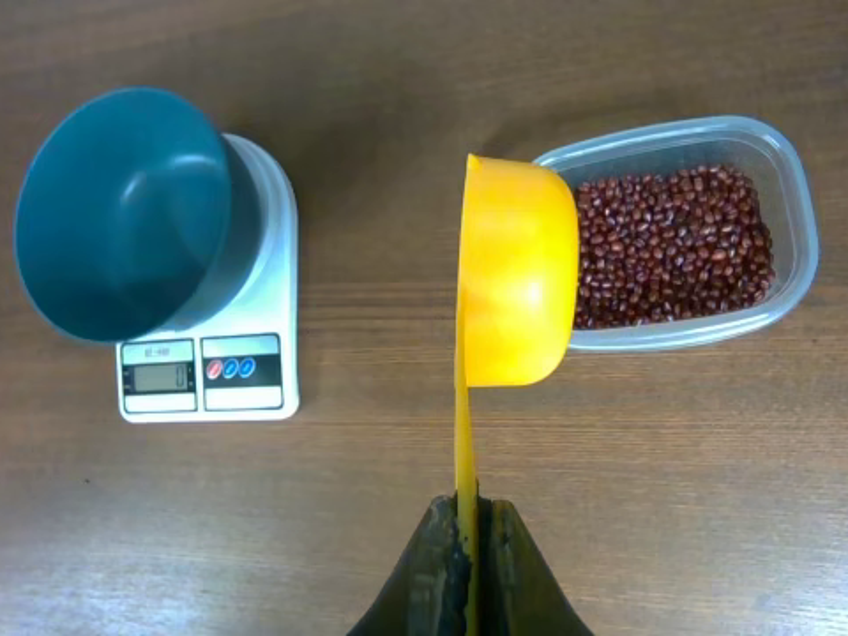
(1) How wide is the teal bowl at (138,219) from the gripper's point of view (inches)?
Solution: Just about 6.7 inches.
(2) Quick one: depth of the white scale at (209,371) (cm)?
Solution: 43.0 centimeters or so.
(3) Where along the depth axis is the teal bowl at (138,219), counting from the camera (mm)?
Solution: It's about 436 millimeters away.
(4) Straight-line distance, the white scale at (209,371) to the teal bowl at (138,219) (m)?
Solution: roughly 0.129 meters
